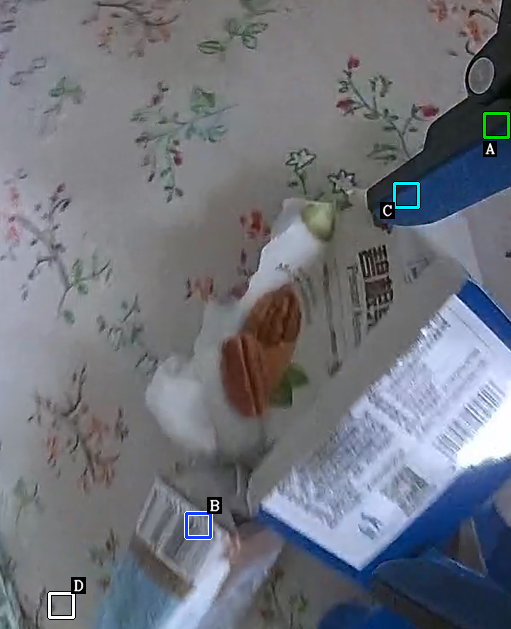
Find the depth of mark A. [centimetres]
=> I'd estimate 7.3 centimeters.
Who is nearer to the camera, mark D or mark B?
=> Mark B, it seems.
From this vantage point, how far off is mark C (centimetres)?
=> Looks like 9.9 centimeters.
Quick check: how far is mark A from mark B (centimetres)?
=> Roughly 12.8 centimeters in a straight line.
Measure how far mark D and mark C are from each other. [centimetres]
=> Somewhere around 24.2 centimeters.
